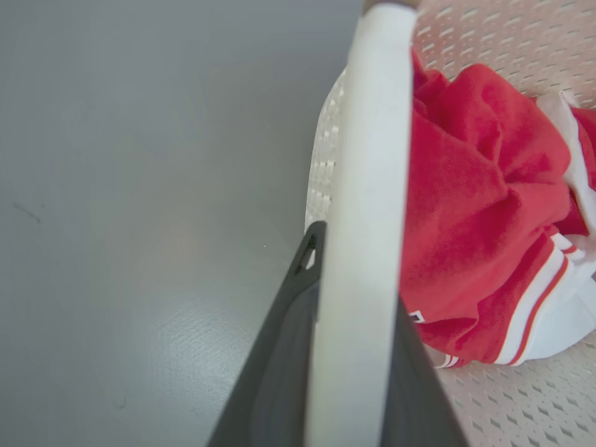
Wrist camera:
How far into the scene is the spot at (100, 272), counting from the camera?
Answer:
19.4 cm
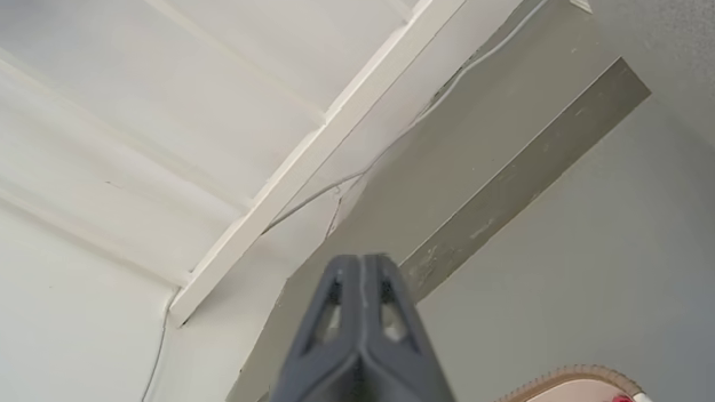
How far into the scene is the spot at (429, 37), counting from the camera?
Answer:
78.4 cm
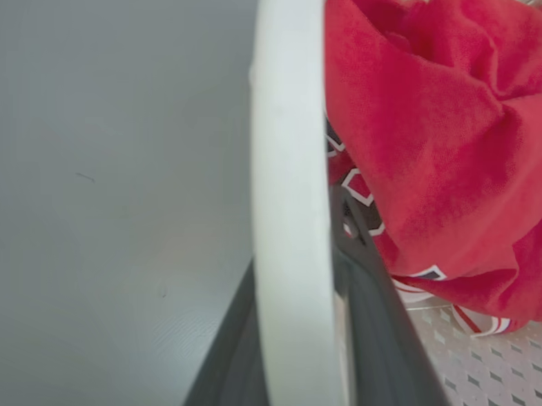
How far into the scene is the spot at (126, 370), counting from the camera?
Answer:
21.6 cm
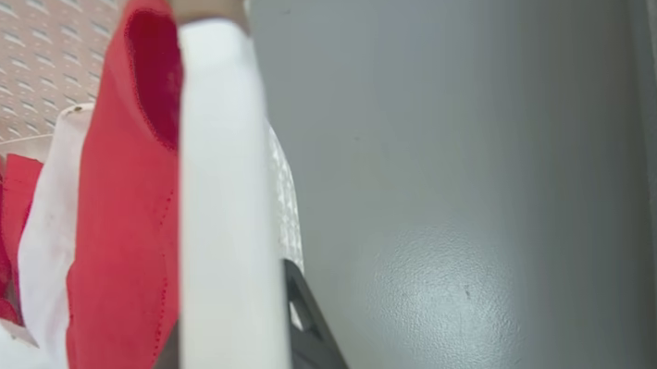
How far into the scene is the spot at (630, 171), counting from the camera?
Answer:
20.3 cm
